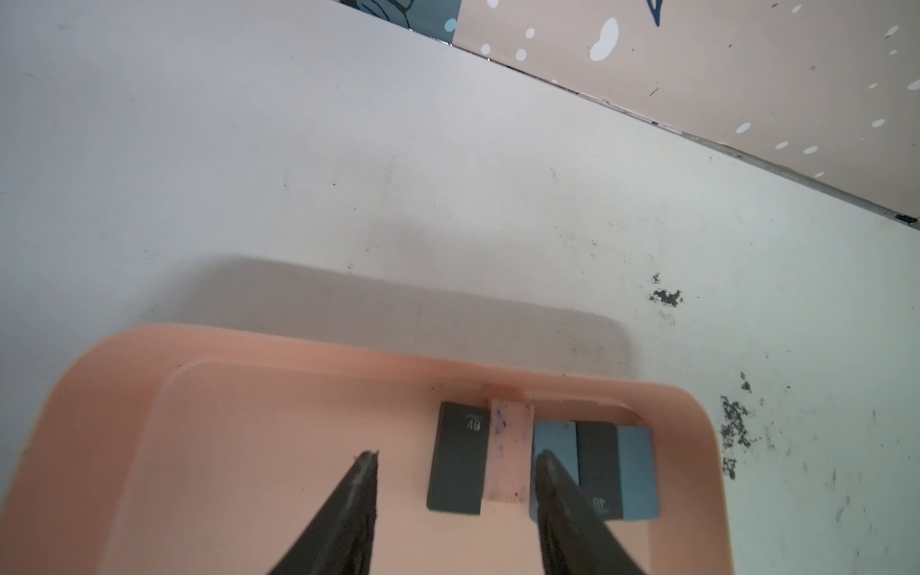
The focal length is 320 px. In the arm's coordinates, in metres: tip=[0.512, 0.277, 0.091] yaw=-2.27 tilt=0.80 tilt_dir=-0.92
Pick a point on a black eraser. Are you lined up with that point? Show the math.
Black eraser: pixel (456, 458)
Spot straight below the gripper: (426, 439)
Offset right in the picture ~ 0.014 m
Offset up in the picture ~ -0.007 m
Picture right, in the arm's axes = (cos(yaw), sin(yaw)) = (cos(-2.27), sin(-2.27)) = (-0.644, -0.765)
Picture up, in the arm's axes = (-sin(yaw), cos(yaw)) = (0.765, -0.644)
Move = offset right * picture right + offset up * picture up = 0.014 * (-0.644, -0.765) + (-0.007) * (0.765, -0.644) = (-0.014, -0.006) m
Target = tip + move = (0.512, 0.277) + (-0.014, -0.006) = (0.498, 0.271) m
Distance to move = sqrt((-0.014)**2 + (-0.006)**2) = 0.015 m
Lined up (within 0.02 m)? 0.015 < 0.02, so yes
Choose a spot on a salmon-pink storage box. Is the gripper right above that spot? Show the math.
Salmon-pink storage box: pixel (99, 379)
Spot straight below the gripper: (426, 439)
Offset right in the picture ~ -0.121 m
Offset up in the picture ~ 0.024 m
Picture right, in the arm's axes = (cos(yaw), sin(yaw)) = (cos(-2.27), sin(-2.27)) = (-0.644, -0.765)
Picture up, in the arm's axes = (-sin(yaw), cos(yaw)) = (0.765, -0.644)
Move = offset right * picture right + offset up * picture up = -0.121 * (-0.644, -0.765) + 0.024 * (0.765, -0.644) = (0.096, 0.077) m
Target = tip + move = (0.512, 0.277) + (0.096, 0.077) = (0.608, 0.354) m
Distance to move = sqrt(0.096**2 + 0.077**2) = 0.123 m
Lined up (within 0.02 m)? 0.123 >= 0.02, so no
